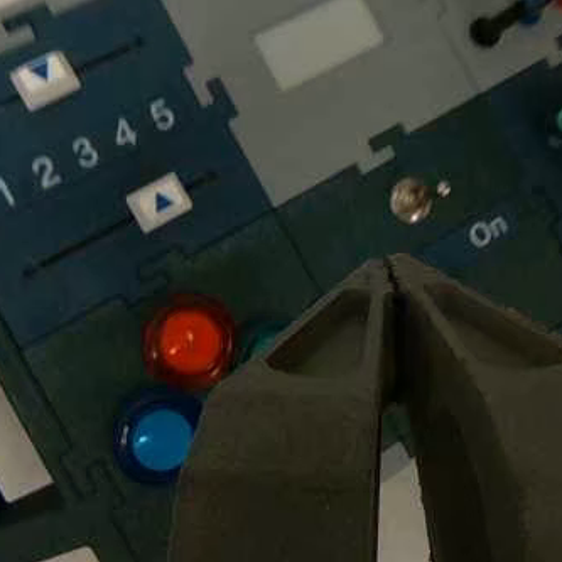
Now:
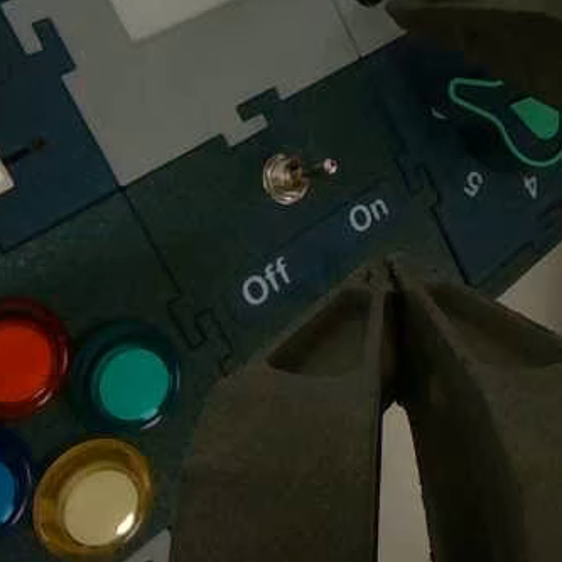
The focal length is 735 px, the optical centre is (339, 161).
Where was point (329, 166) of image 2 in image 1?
[443, 189]
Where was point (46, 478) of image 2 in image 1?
hidden
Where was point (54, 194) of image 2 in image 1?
[223, 214]
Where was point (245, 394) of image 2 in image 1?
on the gripper
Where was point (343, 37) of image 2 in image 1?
[462, 77]
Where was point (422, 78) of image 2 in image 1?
[539, 108]
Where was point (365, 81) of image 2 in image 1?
[483, 114]
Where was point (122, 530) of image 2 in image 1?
hidden
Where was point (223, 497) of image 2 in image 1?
on the gripper
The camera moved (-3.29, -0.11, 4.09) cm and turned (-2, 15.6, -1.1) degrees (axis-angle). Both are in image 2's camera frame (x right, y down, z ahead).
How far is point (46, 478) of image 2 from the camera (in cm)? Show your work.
Match in image 1: hidden, so can't triangulate
Depth by eye ≈ 19.9 cm
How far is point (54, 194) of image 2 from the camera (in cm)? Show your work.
Match in image 1: (223, 214)
Lens distortion: small
Corrected for the turn = (223, 214) rotated by (2, -15.6, 1.1) degrees = (3, 187)
Disparity in x = 3 − 54 = -51 px
Pixels from centre = 3 − 339 = -336 px
Depth = (focal length × move right − pixels from centre × move ahead) / disparity = (735 × (-3.29) − (-336) × 4.09) / (-51) = (-2418.15 − (-1374.24)) / (-51) = -1043.91 / (-51) = 20.5 cm
